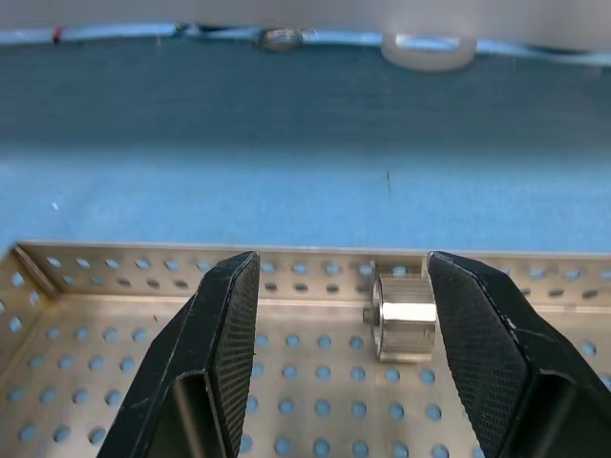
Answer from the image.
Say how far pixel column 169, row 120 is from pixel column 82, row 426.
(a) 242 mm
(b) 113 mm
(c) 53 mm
a
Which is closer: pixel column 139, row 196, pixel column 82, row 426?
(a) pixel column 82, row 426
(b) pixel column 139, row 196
a
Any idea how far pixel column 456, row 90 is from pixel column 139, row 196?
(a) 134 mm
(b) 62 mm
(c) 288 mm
c
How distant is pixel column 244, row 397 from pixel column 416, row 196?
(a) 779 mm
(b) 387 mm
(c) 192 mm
c
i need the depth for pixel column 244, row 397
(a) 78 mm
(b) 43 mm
a
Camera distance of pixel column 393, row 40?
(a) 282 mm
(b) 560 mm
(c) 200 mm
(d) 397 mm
d
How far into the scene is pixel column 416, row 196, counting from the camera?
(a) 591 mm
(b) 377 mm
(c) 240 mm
c
